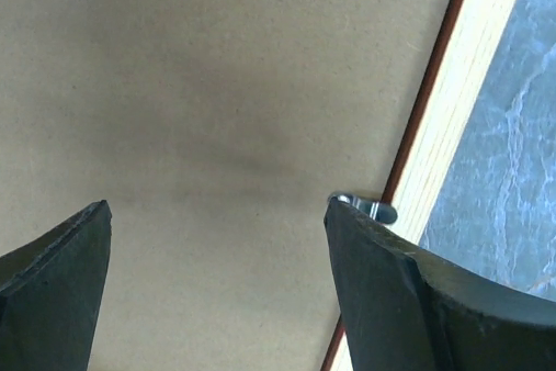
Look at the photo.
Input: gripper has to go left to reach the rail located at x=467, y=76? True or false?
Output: False
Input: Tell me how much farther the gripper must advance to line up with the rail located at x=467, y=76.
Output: About 28mm
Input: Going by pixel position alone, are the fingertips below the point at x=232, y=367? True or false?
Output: False
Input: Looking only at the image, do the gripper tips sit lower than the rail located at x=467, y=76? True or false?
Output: True
